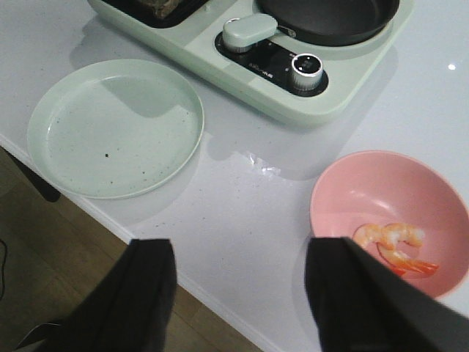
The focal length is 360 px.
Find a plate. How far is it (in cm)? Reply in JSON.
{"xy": [116, 128], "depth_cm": 40.4}
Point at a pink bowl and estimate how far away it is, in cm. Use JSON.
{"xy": [378, 187], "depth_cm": 35.0}
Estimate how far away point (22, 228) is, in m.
1.163
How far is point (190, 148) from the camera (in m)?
0.387
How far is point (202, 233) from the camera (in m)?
0.349
